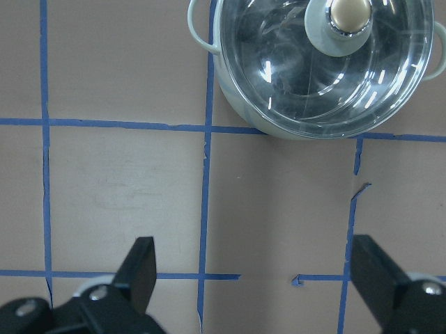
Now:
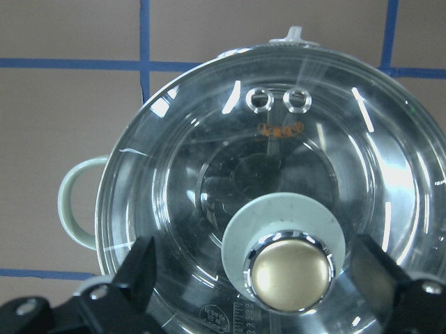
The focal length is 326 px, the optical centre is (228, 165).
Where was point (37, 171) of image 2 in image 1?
[128, 40]
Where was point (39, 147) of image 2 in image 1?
[131, 21]
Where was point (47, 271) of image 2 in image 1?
[130, 121]
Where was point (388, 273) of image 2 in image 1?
on the gripper
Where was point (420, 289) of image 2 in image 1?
on the gripper
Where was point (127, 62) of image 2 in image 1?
out of view
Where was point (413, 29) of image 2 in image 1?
out of view
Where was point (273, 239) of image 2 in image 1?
out of view
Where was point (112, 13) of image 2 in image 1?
out of view
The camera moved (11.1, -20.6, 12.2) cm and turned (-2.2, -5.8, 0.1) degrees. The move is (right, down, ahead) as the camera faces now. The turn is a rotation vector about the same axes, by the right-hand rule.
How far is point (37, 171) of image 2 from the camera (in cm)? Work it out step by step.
Same point in image 1: (128, 40)
Lens distortion: small
Corrected for the turn = (128, 40) rotated by (2.2, 5.8, -0.1) degrees = (162, 29)
Parallax in y = 29 - 171 = -142 px
Pixels from centre = 29 - 165 = -136 px
Depth = (focal length × move down - pixels from centre × move ahead) / parallax = (326 × (-20.6) - (-136) × 12.2) / (-142) = (-6715.6 - (-1659.2)) / (-142) = -5056.4 / (-142) = 35.6 cm
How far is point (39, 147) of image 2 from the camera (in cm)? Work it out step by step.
Same point in image 1: (131, 21)
Lens distortion: small
Corrected for the turn = (131, 21) rotated by (2.2, 5.8, -0.1) degrees = (164, 10)
Parallax in y = 10 - 147 = -137 px
Pixels from centre = 10 - 165 = -155 px
Depth = (focal length × move down - pixels from centre × move ahead) / parallax = (326 × (-20.6) - (-155) × 12.2) / (-137) = (-6715.6 - (-1891)) / (-137) = -4824.6 / (-137) = 35.2 cm
